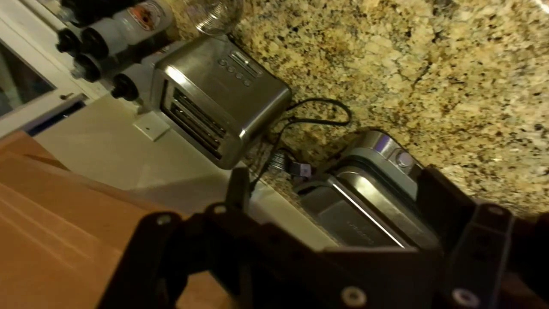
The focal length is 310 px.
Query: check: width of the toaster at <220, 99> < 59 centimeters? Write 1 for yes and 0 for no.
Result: 1
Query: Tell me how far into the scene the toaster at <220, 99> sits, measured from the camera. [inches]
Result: 25.6 inches.
